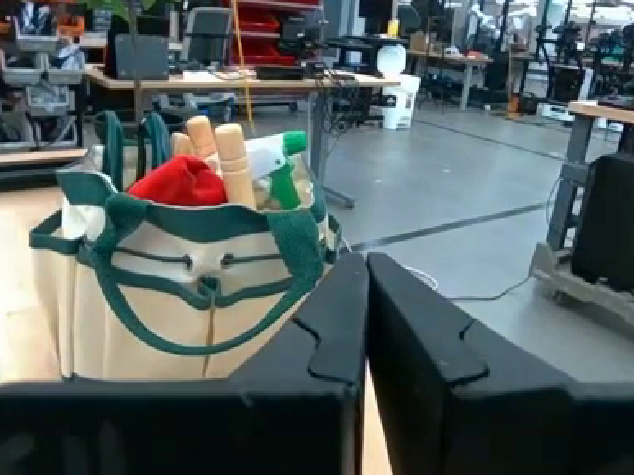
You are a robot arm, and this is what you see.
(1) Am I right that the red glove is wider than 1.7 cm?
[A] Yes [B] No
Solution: A
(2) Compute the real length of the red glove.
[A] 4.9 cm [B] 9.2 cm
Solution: A
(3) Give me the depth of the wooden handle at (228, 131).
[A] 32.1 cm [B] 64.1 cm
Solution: A
